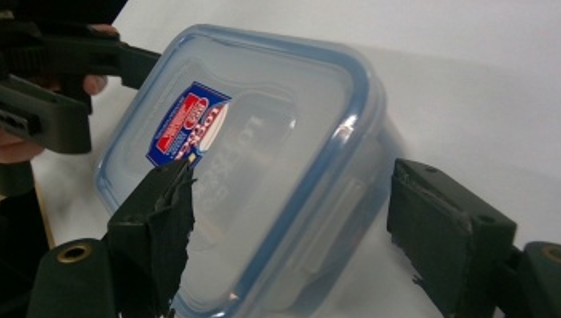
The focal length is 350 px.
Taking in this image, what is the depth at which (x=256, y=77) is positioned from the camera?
120 mm

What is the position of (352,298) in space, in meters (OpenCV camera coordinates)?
(0.025, 0.049, 0.123)

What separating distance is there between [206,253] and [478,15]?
134 millimetres

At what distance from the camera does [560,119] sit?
0.359 feet

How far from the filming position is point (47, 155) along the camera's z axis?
1.205 feet

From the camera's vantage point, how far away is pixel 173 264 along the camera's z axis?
7.5cm

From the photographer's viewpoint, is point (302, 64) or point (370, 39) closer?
point (302, 64)

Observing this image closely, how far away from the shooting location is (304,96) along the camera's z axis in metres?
0.10

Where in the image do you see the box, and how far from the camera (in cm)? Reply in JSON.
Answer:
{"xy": [243, 157], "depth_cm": 10.8}

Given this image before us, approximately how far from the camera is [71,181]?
12.01 inches

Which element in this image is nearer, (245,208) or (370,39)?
(245,208)

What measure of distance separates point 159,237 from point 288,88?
6.2 cm

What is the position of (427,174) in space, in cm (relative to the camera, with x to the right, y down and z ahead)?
(3.6, 0.4, 8.7)

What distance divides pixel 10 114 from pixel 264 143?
0.353 feet

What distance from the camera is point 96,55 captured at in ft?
0.64

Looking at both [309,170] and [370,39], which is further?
[370,39]

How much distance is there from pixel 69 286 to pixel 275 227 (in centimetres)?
4.9

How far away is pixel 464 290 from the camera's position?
0.226ft
